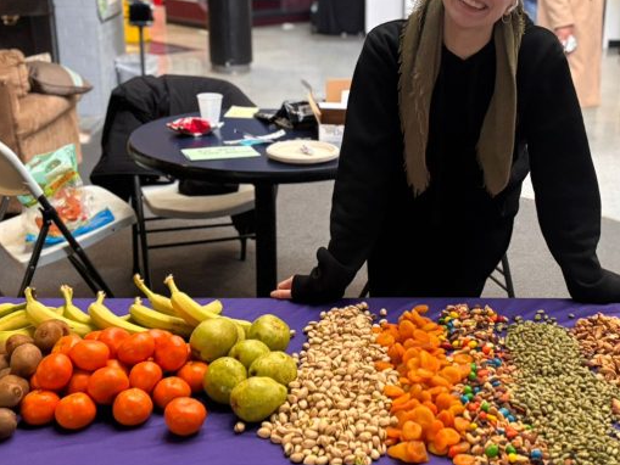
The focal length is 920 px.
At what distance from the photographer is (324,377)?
176cm

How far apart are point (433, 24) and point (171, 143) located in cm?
160

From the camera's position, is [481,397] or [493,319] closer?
[481,397]

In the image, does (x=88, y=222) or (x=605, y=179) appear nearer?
(x=88, y=222)

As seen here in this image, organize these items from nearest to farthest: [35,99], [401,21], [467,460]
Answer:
[467,460]
[401,21]
[35,99]

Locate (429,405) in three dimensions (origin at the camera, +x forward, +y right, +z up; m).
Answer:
(1.63, 0.21, -0.31)

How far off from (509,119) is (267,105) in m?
5.81

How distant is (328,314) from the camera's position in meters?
2.03

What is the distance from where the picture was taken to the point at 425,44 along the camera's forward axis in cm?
203

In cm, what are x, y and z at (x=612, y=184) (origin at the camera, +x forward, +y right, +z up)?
(566, 191, 31)

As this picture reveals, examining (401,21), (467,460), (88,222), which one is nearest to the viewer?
(467,460)

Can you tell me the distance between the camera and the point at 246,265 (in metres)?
4.43

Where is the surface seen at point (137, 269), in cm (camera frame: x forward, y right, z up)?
(422, -77, -17)

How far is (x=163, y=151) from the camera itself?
328 cm

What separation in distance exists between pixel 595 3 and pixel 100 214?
468 cm

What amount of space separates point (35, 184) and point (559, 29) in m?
4.60

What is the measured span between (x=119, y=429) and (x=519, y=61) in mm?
1160

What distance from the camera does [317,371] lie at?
1774 millimetres

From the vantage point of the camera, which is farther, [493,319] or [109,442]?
[493,319]

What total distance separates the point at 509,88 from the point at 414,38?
0.24 m

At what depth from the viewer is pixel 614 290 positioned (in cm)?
208

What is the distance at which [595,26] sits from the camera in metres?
6.98

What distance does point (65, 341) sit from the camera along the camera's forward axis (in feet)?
5.79
